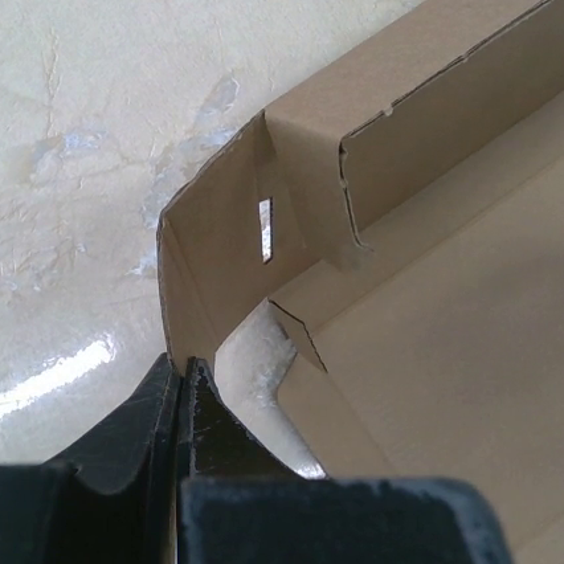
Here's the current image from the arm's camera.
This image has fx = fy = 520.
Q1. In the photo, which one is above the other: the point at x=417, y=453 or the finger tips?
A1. In the photo, the finger tips are above the point at x=417, y=453.

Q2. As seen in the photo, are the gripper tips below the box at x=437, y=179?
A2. Yes.

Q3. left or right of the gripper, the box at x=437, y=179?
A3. Right, that's it.

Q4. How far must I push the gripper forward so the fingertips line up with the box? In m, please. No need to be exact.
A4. 0.13 m or so.

